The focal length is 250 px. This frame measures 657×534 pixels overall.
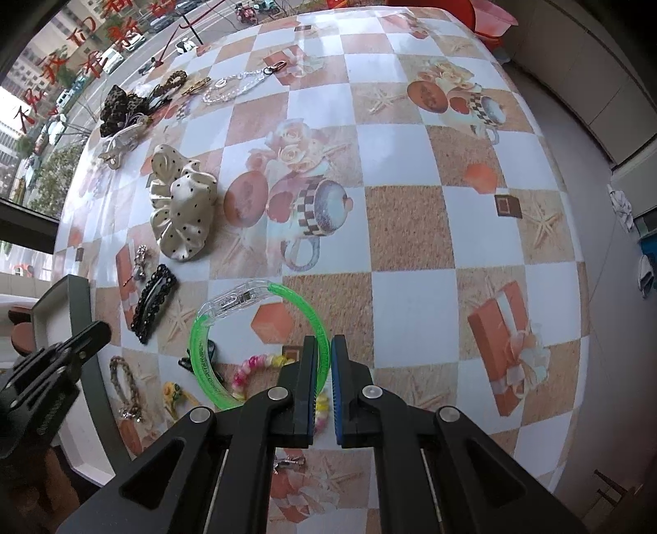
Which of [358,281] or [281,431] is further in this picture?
[358,281]

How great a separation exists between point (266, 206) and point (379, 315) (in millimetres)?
121

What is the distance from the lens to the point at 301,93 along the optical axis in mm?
208

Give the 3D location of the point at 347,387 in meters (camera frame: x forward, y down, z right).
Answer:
(0.076, 0.035, 0.008)

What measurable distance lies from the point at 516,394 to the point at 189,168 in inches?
12.73

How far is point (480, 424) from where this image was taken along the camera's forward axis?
14.3cm

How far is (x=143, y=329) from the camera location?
0.634 feet

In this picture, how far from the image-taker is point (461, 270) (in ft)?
0.534

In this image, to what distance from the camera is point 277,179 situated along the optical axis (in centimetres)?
19.6

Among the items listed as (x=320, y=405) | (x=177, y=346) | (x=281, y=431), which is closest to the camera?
(x=281, y=431)

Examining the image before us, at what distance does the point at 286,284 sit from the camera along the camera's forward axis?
18.2 cm

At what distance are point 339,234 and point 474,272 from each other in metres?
0.104

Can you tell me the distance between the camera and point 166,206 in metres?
0.182

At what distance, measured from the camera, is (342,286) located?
0.176m

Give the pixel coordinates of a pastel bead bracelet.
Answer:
[255, 369]

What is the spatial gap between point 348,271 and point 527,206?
16.6 cm

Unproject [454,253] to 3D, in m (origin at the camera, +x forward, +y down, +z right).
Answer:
(0.165, -0.019, 0.096)

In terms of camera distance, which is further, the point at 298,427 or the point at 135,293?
the point at 135,293

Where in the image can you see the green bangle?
(205, 353)
